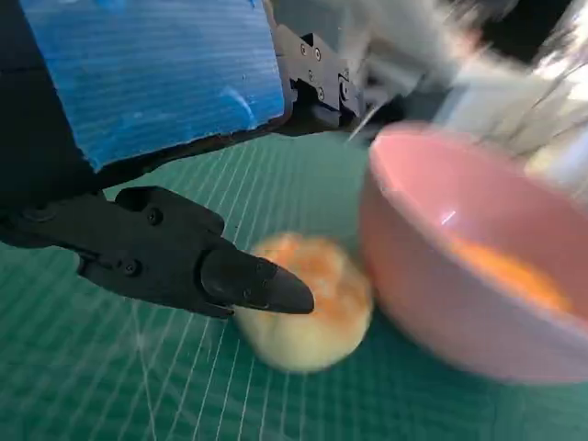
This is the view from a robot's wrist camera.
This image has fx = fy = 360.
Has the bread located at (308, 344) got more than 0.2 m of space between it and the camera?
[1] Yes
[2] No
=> 2
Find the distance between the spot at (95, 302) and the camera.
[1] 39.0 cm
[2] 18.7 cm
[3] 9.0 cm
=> 2
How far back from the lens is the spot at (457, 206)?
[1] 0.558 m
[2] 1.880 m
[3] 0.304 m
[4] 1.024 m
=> 3
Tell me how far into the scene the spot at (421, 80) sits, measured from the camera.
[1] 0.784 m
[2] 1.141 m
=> 2
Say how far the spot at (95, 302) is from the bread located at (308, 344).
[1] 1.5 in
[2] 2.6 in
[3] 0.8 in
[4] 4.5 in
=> 4
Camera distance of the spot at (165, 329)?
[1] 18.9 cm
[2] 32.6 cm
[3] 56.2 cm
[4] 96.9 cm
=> 1
